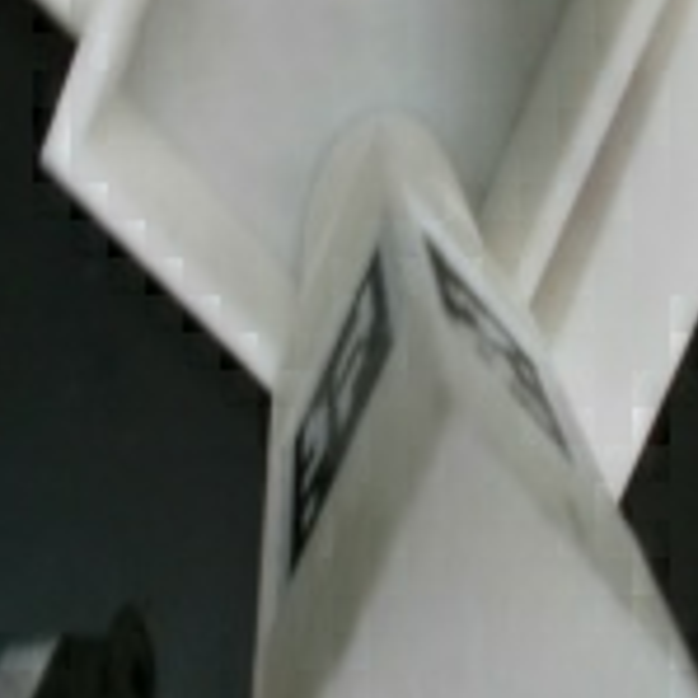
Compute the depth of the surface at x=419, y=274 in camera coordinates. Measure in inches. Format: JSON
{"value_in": 3.3}
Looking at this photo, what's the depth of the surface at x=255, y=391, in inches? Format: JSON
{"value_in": 6.2}
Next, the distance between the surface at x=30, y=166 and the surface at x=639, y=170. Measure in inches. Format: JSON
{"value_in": 4.4}
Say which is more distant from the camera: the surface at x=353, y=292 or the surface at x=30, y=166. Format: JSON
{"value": "surface at x=30, y=166"}
